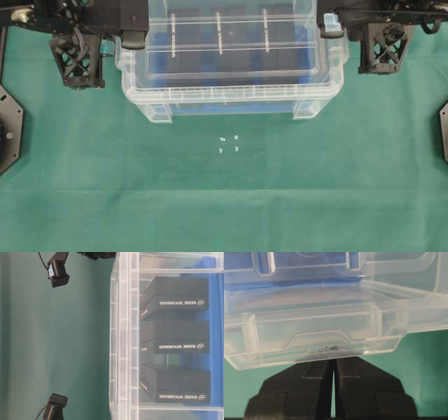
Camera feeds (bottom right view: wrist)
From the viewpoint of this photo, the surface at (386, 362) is 33 cm away.
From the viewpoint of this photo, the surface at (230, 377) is 29 cm away.
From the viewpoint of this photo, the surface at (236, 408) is 31 cm away.
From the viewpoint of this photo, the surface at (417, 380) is 35 cm away.
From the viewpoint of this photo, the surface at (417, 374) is 34 cm away.
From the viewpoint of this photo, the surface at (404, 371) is 34 cm away.
